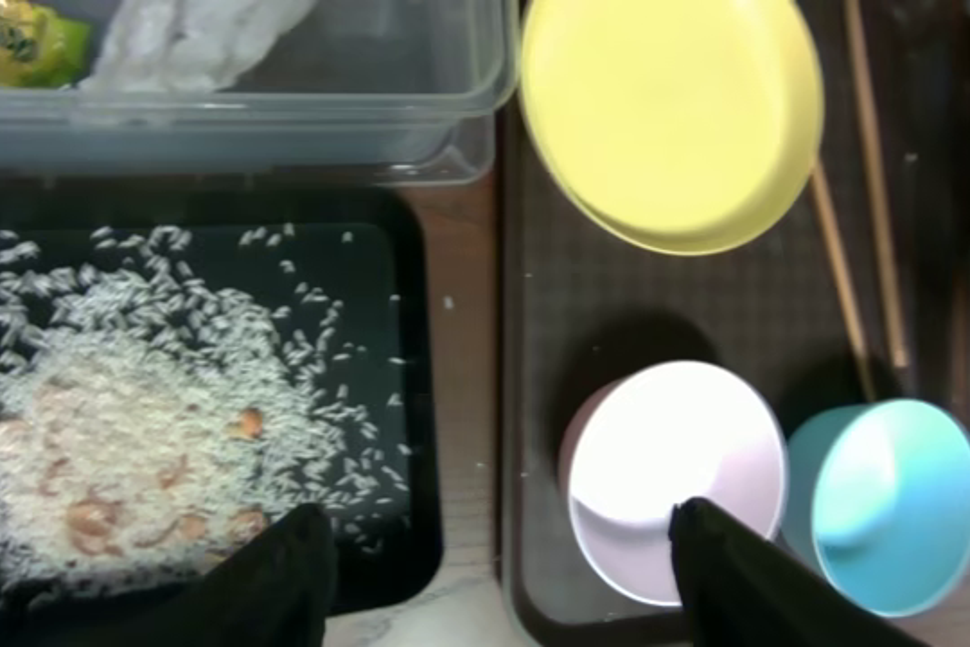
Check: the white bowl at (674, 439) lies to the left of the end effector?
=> No
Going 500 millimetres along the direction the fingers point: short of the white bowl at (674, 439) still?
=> No
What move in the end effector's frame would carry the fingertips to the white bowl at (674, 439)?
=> Right 100 millimetres; down 130 millimetres; forward 195 millimetres
